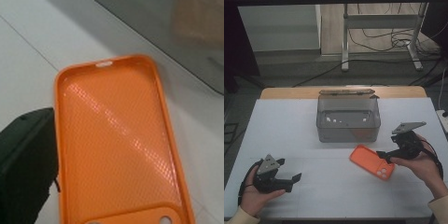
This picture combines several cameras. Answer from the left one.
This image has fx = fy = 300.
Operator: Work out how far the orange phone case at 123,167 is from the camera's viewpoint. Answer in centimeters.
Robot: Roughly 19.4cm from the viewpoint.
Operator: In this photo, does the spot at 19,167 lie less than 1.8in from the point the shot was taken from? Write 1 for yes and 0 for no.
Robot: 0
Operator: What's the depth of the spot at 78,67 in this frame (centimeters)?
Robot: About 22.3cm.
